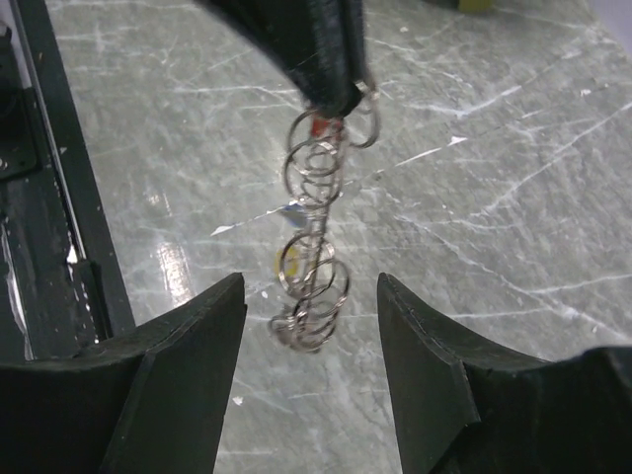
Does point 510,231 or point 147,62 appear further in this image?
point 147,62

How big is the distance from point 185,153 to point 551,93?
47.2 centimetres

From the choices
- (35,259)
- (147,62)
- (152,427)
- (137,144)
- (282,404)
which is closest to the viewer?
(152,427)

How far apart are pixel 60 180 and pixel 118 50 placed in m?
0.186

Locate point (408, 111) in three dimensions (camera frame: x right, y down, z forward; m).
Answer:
(0.107, -0.155, 0.485)

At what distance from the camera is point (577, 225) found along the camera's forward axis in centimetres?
44.9

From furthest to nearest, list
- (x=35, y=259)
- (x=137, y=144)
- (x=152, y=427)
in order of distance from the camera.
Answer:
(x=137, y=144)
(x=35, y=259)
(x=152, y=427)

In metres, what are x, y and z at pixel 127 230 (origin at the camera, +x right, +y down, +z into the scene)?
(-0.216, -0.005, 0.426)

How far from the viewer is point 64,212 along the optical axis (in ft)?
1.416

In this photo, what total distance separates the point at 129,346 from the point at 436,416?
6.3 centimetres

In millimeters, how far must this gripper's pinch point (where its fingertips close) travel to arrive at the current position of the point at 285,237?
284

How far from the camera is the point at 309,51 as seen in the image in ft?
0.353

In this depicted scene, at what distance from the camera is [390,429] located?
1.241 feet

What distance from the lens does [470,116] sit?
48.7 centimetres

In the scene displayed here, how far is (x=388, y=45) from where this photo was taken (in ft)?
1.685

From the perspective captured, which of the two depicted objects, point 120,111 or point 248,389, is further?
point 120,111

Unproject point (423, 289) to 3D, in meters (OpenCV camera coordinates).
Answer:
(0.108, 0.059, 0.420)

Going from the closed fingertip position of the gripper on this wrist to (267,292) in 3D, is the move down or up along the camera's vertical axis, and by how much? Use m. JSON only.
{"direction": "down", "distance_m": 0.043}

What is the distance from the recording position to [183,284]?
0.411m

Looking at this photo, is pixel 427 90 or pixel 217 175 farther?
pixel 427 90

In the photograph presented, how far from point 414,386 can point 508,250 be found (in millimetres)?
395

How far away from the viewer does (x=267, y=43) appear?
0.115 m

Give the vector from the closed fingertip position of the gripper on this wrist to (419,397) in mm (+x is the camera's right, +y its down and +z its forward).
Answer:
(27, 18, -63)

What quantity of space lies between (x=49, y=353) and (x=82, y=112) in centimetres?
28.2

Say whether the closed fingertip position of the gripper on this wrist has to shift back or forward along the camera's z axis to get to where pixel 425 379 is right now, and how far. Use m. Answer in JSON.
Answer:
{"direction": "back", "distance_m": 0.069}

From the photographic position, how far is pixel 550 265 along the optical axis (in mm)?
434

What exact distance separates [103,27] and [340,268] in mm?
445
